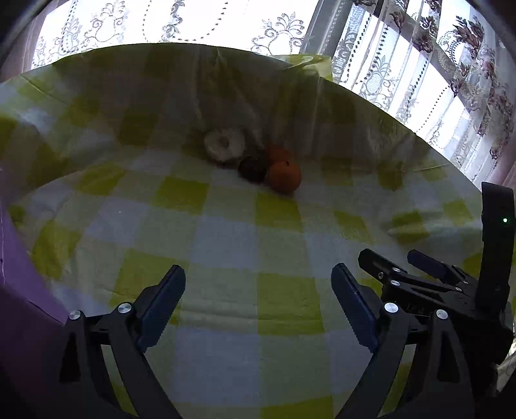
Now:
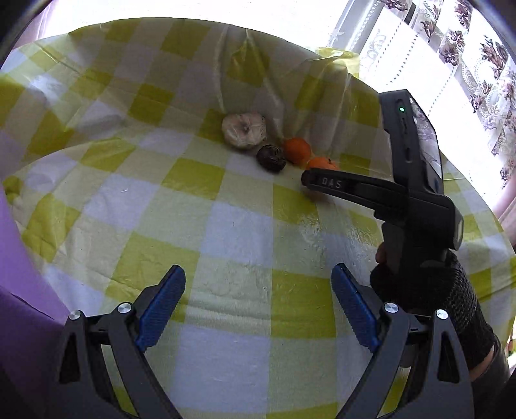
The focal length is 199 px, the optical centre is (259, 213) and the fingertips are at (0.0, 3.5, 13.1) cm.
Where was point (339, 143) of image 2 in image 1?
[319, 146]
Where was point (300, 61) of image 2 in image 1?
[271, 72]
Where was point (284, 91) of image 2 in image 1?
[260, 102]
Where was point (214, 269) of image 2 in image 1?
[204, 275]
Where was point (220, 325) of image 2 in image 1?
[212, 326]
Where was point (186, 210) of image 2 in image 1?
[176, 225]
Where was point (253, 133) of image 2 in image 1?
[233, 147]
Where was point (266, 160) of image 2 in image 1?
[248, 171]
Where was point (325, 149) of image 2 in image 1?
[306, 153]
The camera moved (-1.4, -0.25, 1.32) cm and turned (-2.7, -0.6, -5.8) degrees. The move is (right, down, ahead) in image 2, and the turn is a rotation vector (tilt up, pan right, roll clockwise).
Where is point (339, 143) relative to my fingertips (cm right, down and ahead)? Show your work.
In image 1: (319, 146)
Lens distortion: too large to triangulate
Depth ≈ 29.3 cm
Right of the camera ≈ 13.1 cm
Down from the camera ≈ -11.5 cm
Offset = (right, down, depth) - fingertips = (13.1, -11.5, 29.3) - (0.0, 3.5, 13.1) = (13.1, -15.0, 16.2) cm
Between the fingers? no
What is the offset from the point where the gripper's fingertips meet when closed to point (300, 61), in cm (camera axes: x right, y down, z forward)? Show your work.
In image 1: (271, 72)
Lens distortion: too large to triangulate
Depth ≈ 20.8 cm
Right of the camera ≈ 5.6 cm
Down from the camera ≈ -20.7 cm
Offset = (right, down, depth) - fingertips = (5.6, -20.7, 20.8) - (0.0, 3.5, 13.1) = (5.6, -24.2, 7.7) cm
Between the fingers? no
